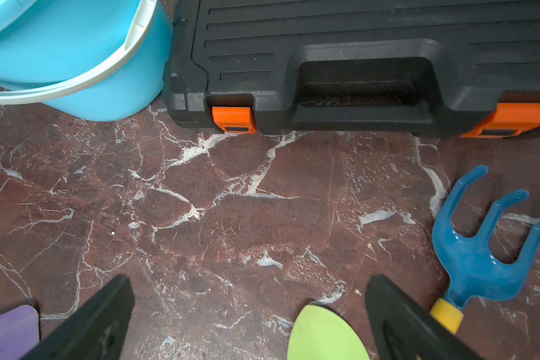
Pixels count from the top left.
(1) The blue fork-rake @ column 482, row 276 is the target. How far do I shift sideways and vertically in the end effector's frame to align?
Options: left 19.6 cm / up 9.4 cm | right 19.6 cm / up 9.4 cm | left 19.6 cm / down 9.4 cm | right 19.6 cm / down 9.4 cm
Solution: right 19.6 cm / down 9.4 cm
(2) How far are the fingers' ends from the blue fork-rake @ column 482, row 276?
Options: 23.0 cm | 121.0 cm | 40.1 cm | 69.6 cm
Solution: 23.0 cm
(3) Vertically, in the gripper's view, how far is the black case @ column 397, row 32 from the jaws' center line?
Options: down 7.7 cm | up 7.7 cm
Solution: up 7.7 cm
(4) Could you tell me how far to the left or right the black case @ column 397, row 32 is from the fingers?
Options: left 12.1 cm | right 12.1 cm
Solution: right 12.1 cm
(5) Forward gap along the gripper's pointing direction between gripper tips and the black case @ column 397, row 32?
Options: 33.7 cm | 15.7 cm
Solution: 15.7 cm
